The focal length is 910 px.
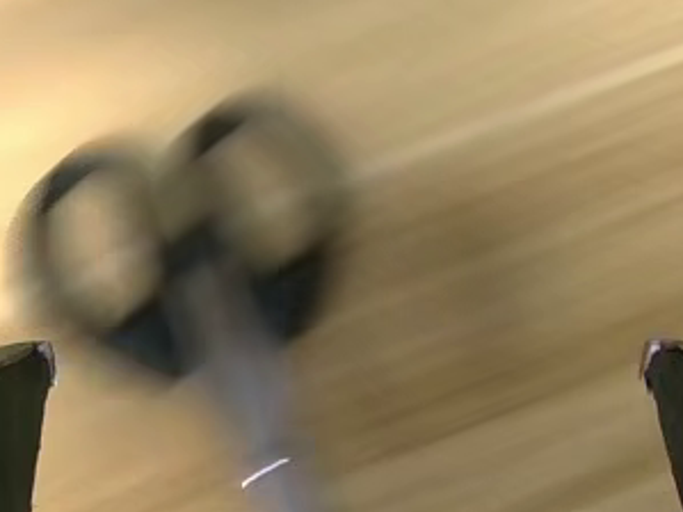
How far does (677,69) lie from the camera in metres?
0.20

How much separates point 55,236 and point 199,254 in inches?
1.15

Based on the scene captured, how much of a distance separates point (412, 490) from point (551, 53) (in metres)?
0.10

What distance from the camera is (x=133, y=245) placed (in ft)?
0.58

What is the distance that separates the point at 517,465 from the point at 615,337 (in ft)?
0.10

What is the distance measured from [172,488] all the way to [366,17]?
0.351 ft

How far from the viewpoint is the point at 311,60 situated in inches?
7.61

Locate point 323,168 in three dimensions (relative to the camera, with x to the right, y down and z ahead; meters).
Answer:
(-0.004, -0.018, 0.184)

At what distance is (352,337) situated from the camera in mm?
171

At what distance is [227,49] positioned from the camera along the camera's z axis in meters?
0.19

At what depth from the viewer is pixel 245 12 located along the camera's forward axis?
19.7 centimetres

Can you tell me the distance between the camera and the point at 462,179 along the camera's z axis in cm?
18.4

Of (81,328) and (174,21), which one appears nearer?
(81,328)

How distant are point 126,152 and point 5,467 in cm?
10.9

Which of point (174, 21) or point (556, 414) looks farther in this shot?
point (174, 21)

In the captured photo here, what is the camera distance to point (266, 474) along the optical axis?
160 millimetres

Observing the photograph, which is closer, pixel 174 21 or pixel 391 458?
pixel 391 458

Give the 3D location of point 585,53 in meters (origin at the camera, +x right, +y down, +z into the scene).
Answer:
(0.051, -0.043, 0.197)

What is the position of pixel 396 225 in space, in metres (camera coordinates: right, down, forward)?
(0.010, -0.006, 0.180)

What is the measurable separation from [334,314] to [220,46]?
0.07 metres

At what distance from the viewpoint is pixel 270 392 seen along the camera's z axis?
0.17m
